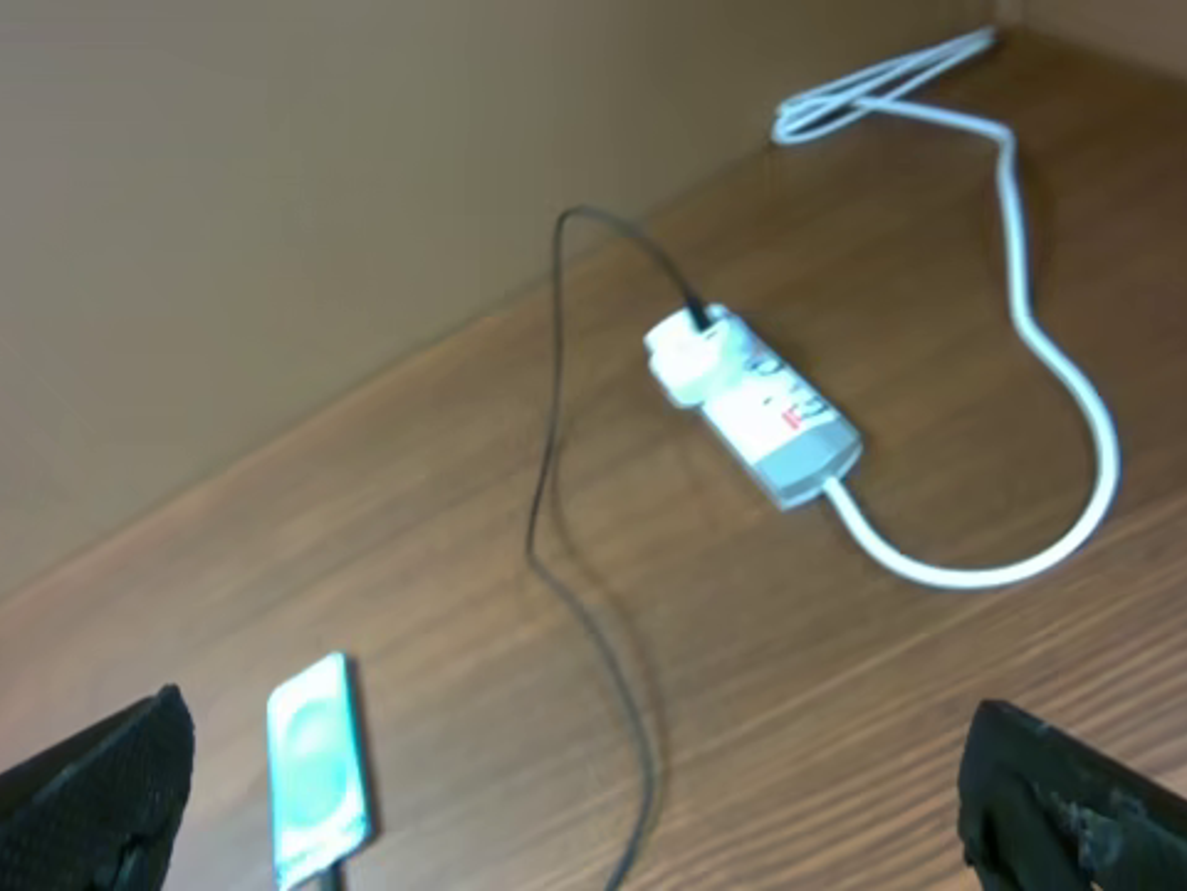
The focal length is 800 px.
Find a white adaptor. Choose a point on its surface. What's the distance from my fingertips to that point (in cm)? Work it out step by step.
Where the fingertips would meet: pixel (574, 738), depth ≈ 9.5 cm
White adaptor: pixel (723, 374), depth ≈ 55.8 cm
Ahead = object depth - fingertip depth = 55.8 - 9.5 = 46.3 cm
Right of the fingertips ≈ 10.3 cm
Down from the fingertips ≈ -8.3 cm
Straight-line distance = √(ahead² + right² + down²) = √(46.3² + 10.3² + (-8.3)²) = 48.2 cm
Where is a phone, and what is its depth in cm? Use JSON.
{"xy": [322, 825], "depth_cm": 50.1}
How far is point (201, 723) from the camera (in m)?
0.614
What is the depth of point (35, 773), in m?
0.071
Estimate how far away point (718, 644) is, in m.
0.475
